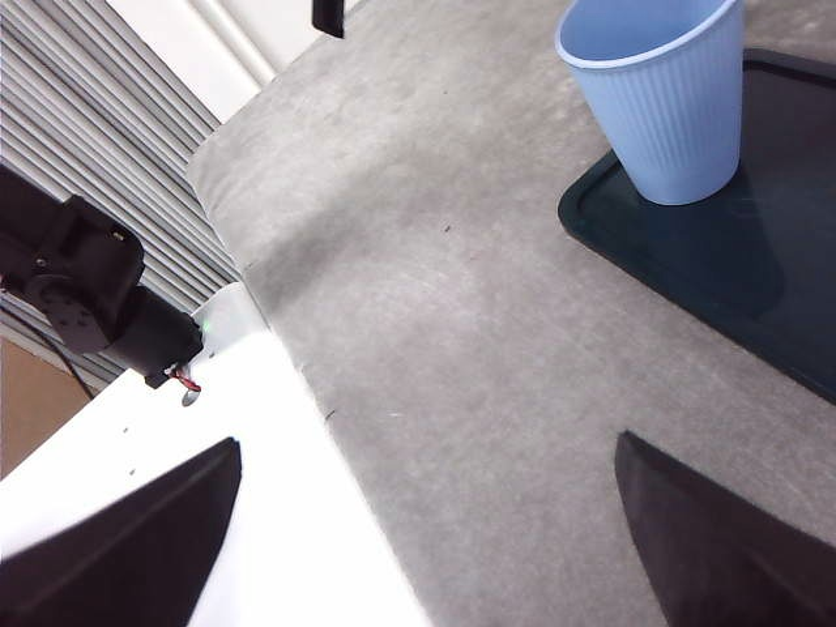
**How big is the sideways gap from the hand to the tray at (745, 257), and which way?**
0.157 m to the right.

**How far does the blue cup sit to either side of the jaws?**
0.097 m to the right.

**What's the approach-axis offset to the tray from the fingertips?**
0.180 m.

**What is the up/down distance the TCP must travel in the tool frame to align with the blue cup?**
0.079 m up.

